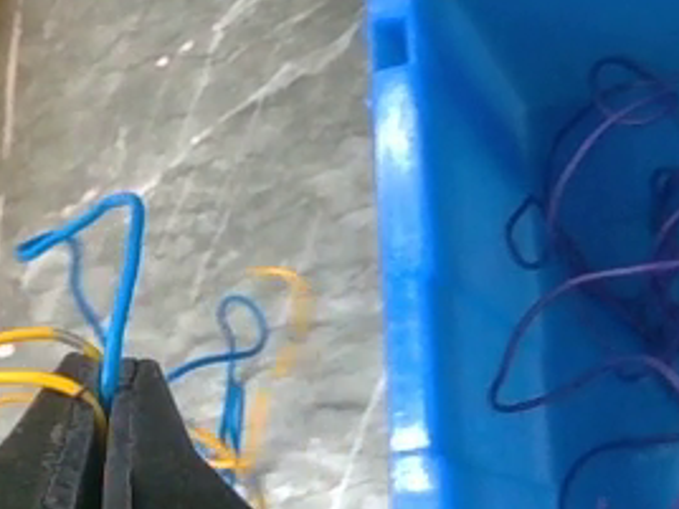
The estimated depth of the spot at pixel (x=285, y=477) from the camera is 35 centimeters.
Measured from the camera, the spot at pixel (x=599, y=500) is 31 centimeters away.
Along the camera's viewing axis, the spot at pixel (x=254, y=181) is 38 centimeters out.
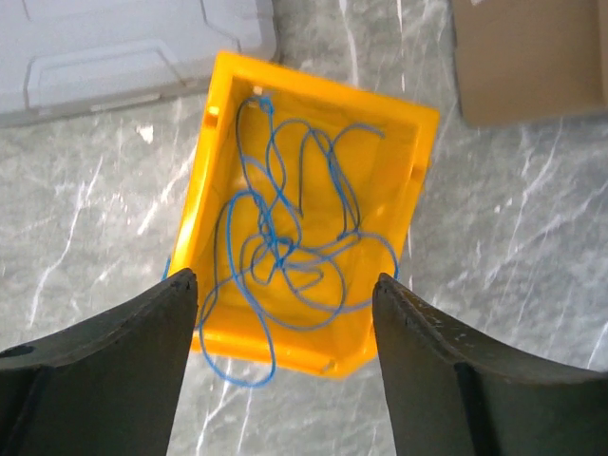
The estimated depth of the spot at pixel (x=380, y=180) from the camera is 27 centimeters.
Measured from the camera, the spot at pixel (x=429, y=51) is 29 centimeters away.
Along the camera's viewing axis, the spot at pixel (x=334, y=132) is 28 centimeters out.
